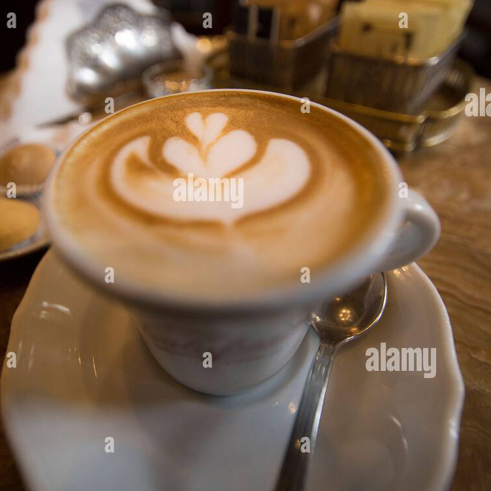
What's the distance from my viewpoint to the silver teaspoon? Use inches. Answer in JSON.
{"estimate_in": 5.7}
